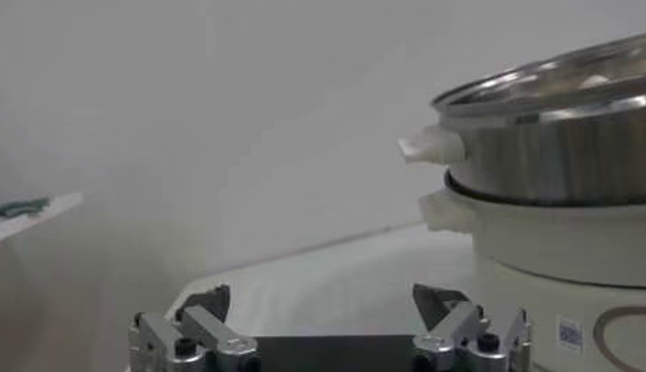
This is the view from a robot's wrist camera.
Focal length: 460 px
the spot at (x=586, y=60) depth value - 48.7 centimetres
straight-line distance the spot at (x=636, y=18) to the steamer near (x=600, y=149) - 55.7 centimetres
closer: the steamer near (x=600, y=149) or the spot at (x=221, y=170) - the steamer near (x=600, y=149)
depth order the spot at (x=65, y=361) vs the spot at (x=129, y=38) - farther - the spot at (x=65, y=361)
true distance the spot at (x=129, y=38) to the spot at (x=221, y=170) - 25.9 centimetres
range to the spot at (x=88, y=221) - 79.3 centimetres
